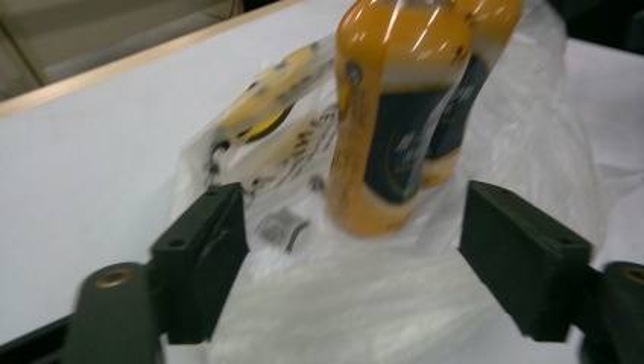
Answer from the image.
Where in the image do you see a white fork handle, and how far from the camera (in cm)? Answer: I can't find the white fork handle in this picture.
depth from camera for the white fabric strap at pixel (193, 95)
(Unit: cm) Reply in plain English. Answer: No white fabric strap in view, so I can't say.
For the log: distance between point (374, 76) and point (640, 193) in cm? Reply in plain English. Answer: I get 26.3 cm.
